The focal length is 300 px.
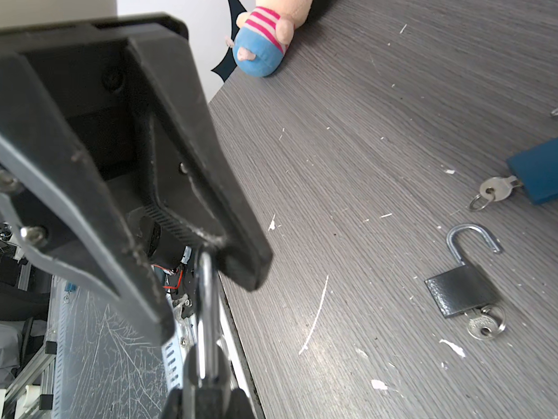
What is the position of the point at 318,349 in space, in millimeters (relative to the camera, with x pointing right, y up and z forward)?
(35, -127, 298)

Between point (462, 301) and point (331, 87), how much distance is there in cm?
27.4

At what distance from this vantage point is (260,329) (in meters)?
0.340

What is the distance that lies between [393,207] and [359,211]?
0.099ft

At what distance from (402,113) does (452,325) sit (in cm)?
19.4

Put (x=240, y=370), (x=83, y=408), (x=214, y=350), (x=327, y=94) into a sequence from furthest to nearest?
(x=83, y=408) > (x=327, y=94) > (x=240, y=370) > (x=214, y=350)

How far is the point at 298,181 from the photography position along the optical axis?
390 mm

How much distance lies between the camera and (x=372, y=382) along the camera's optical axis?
266mm

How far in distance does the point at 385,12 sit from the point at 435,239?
27.0 centimetres

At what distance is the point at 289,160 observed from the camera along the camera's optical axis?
1.348 ft

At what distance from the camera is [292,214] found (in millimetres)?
375

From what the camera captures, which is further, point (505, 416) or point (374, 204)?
point (374, 204)

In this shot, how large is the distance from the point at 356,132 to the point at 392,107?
3.9 cm

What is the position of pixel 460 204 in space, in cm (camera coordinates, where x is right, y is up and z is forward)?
(14.0, 0.2, 28.7)

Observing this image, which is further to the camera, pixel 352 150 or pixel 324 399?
pixel 352 150

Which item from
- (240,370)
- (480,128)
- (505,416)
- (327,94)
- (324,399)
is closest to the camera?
(505,416)

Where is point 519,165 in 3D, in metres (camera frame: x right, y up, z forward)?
(0.165, 0.027, 0.266)

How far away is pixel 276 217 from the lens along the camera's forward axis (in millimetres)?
388

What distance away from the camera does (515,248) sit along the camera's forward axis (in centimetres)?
25.8

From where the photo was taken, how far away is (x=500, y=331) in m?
0.242

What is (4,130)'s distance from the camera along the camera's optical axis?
6.5cm

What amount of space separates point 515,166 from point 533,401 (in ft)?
0.480
